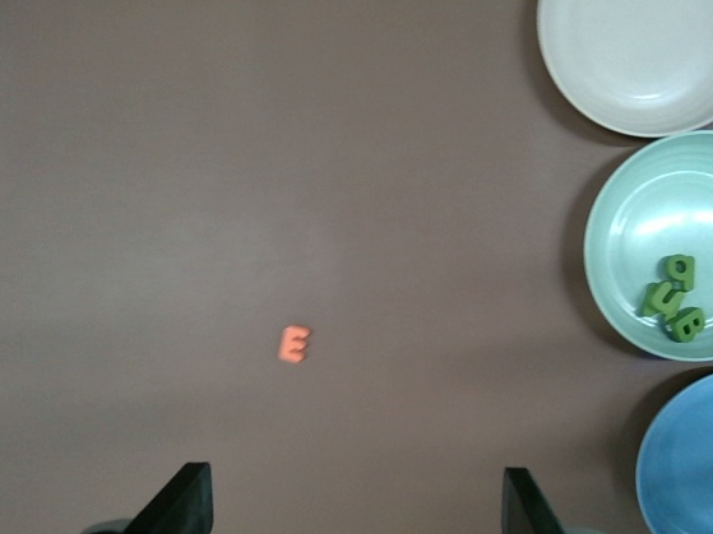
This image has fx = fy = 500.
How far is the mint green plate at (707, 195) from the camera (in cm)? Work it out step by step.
True size ≈ 19.6 cm
Opposite edges: (688, 133), (688, 360)
Size in the image = 360 - 133 = 227 px
Distance from the camera = focal length · true size / size in the image = 500 · 19.6 / 227 = 43.2 cm
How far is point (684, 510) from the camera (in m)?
0.460
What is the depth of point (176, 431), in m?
0.476
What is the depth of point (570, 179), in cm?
44.6
